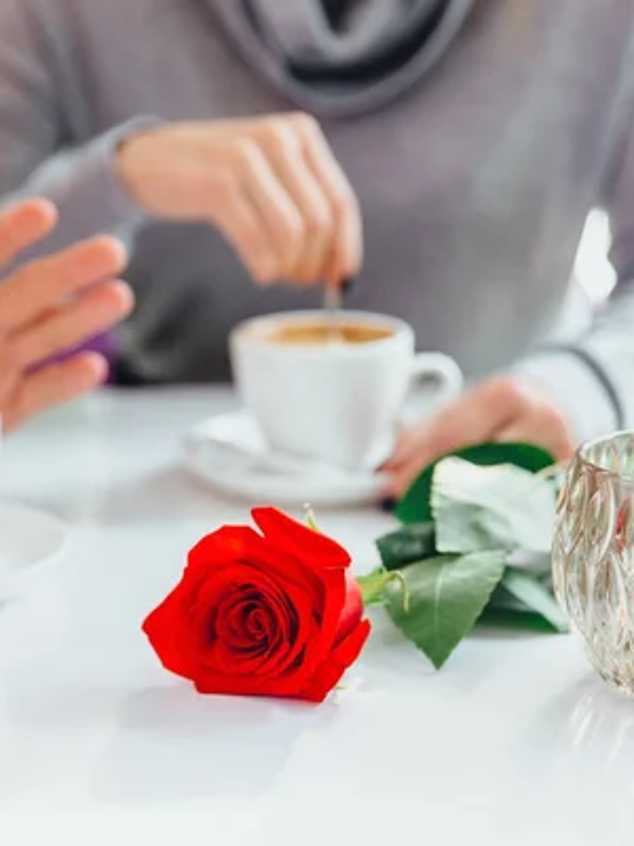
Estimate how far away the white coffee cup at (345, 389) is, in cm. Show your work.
Opposite edges: (235, 387), (462, 387)
Actual size ≈ 15.4 cm
Size in the image = 462 - 235 = 227 px
Focal length ≈ 1590 px
Depth = focal length × actual size / size in the image = 1590 × 15.4 / 227 = 107.9 cm
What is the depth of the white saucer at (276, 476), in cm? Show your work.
Opposite edges: (195, 424), (367, 503)
Actual size ≈ 12.7 cm
Size in the image = √((367 - 195)² + (503 - 424)²) = 189 px
Depth = focal length × actual size / size in the image = 1590 × 12.7 / 189 = 106.8 cm
